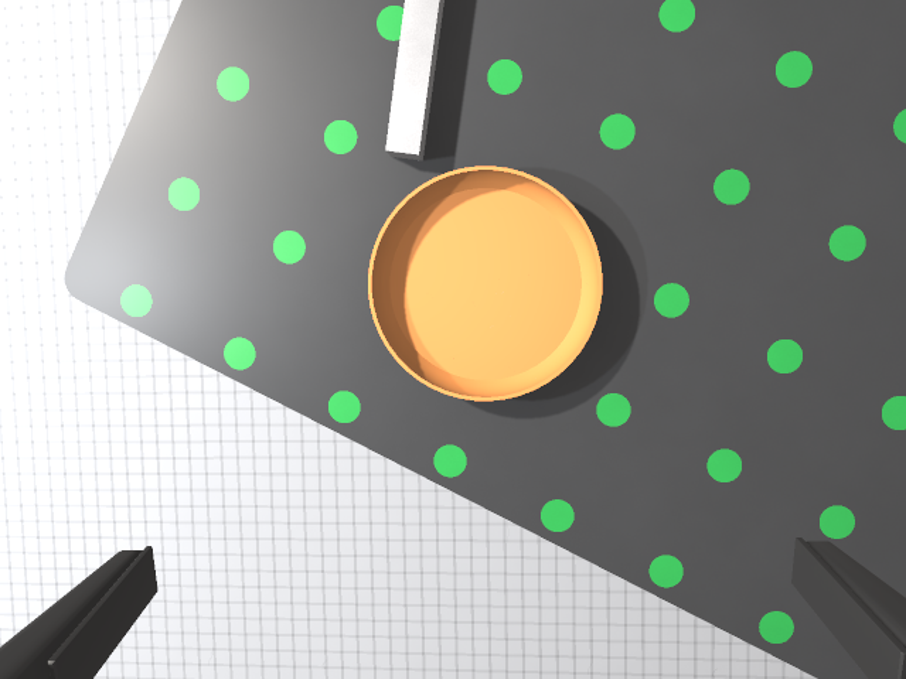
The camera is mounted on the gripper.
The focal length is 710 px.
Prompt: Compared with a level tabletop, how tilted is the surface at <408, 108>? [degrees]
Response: approx. 0 deg

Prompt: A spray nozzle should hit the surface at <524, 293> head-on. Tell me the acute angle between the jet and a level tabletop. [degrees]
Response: approx. 90 deg

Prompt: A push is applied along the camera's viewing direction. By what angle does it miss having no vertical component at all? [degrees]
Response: approx. 84 deg

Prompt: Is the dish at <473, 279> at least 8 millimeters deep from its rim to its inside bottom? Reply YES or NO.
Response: YES

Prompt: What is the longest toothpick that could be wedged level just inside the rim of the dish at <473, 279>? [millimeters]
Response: approx. 104 millimeters

